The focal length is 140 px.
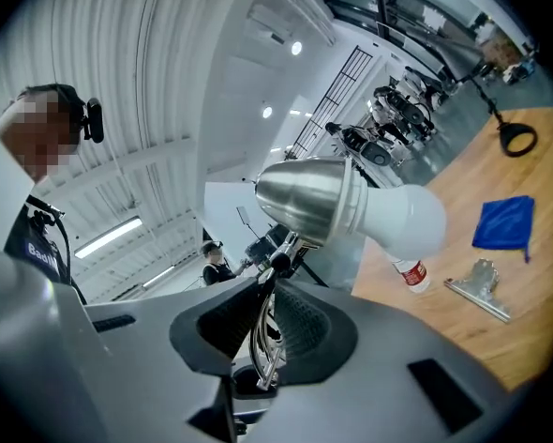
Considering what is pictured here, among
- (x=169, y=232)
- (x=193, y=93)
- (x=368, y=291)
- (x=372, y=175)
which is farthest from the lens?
(x=169, y=232)

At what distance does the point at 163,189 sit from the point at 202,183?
2.306 ft

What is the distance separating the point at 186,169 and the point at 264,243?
221.4cm

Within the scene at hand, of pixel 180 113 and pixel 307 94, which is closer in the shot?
pixel 180 113

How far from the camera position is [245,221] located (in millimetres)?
2897

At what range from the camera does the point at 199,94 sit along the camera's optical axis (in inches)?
42.32

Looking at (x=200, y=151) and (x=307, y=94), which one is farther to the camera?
(x=307, y=94)

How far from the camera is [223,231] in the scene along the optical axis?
3.041 m

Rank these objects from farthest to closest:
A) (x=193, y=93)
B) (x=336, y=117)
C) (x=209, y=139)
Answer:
1. (x=336, y=117)
2. (x=209, y=139)
3. (x=193, y=93)

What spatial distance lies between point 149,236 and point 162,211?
2.382 ft

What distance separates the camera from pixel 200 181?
7.297 feet

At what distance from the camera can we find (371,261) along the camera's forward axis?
53.8 cm

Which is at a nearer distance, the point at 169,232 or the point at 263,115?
the point at 169,232

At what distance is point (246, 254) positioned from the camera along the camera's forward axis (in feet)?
9.997

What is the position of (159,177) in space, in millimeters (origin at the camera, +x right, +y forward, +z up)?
(-1803, 1737, 656)

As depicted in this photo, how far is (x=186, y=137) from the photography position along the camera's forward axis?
158.5 cm

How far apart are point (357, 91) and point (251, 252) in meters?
6.496

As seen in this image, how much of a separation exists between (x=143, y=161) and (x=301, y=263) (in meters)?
2.223

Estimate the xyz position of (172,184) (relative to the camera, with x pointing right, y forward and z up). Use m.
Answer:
(-1.801, 2.068, 0.628)

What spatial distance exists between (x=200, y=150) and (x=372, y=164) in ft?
8.286

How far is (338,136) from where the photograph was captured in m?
1.851

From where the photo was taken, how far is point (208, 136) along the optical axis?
1.616m

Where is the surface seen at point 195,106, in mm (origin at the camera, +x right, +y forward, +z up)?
(-932, 1199, 1325)
